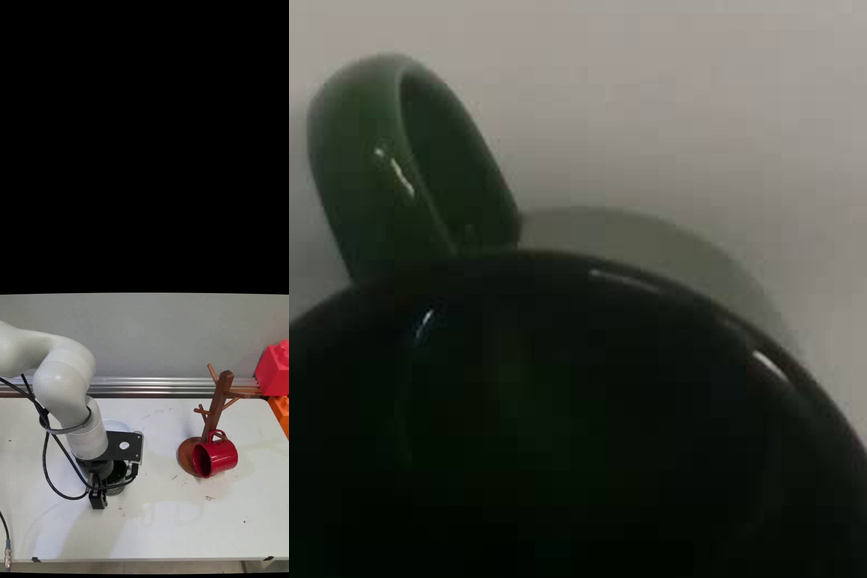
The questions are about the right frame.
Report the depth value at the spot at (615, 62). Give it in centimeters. ~22.1 centimeters
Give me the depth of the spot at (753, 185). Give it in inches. ~8.8 inches
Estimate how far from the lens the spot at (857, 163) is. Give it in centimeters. ~22.1 centimeters
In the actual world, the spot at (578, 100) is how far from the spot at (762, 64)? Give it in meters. ~0.031 meters
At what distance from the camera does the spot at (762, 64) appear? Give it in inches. ~8.6 inches
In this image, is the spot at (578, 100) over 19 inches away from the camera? No
